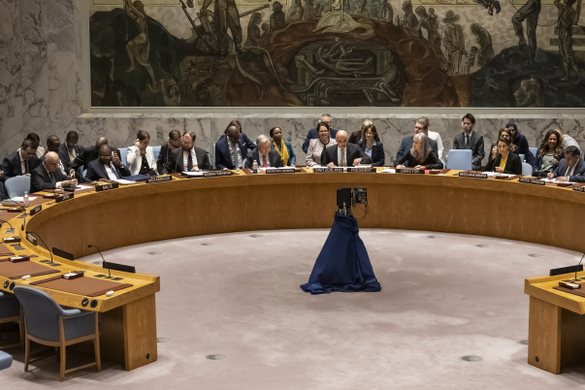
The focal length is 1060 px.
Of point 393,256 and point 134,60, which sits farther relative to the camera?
point 134,60

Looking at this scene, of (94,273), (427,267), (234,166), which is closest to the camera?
(94,273)

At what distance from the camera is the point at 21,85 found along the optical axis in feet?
56.8

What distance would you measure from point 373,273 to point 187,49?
6990mm

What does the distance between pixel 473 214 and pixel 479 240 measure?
0.42 metres

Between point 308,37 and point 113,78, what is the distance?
320 centimetres

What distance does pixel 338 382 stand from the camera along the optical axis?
27.3ft

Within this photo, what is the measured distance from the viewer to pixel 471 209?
14.0m

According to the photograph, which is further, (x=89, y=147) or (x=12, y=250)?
(x=89, y=147)

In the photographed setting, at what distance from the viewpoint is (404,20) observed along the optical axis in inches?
665

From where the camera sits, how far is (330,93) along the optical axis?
56.3ft

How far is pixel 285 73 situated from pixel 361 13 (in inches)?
60.9

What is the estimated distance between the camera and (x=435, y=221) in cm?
1429

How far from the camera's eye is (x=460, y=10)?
662 inches

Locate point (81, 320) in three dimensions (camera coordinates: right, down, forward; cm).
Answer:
(-168, 100, 851)

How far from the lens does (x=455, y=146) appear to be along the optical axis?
1562cm

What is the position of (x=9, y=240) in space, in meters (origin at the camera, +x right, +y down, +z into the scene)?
(-2.69, 0.43, 10.18)

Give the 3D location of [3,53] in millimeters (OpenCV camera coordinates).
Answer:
(-4663, -2279, 17290)

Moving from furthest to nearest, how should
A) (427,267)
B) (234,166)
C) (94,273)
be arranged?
(234,166) > (427,267) > (94,273)

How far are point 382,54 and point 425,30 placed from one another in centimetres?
78

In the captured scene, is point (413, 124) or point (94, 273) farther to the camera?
point (413, 124)

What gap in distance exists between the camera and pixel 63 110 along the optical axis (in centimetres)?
1723

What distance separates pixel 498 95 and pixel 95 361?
395 inches
